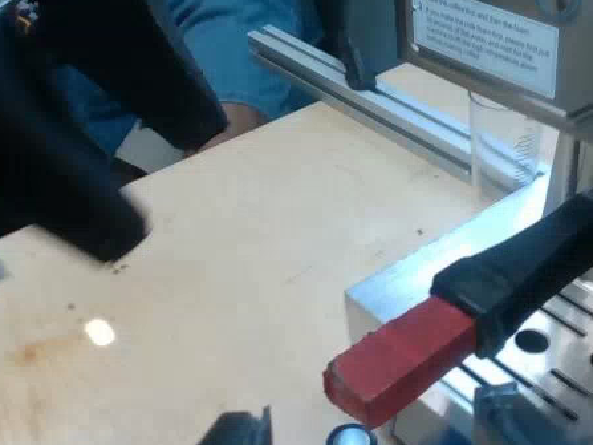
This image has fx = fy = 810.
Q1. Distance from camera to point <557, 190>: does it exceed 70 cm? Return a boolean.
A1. false

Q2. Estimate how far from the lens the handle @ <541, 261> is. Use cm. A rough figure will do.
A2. roughly 26 cm

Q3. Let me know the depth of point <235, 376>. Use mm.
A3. roughly 512 mm

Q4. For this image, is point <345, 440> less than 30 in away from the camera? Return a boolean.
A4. true

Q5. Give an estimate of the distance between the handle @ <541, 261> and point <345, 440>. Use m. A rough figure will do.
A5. roughly 0.15 m

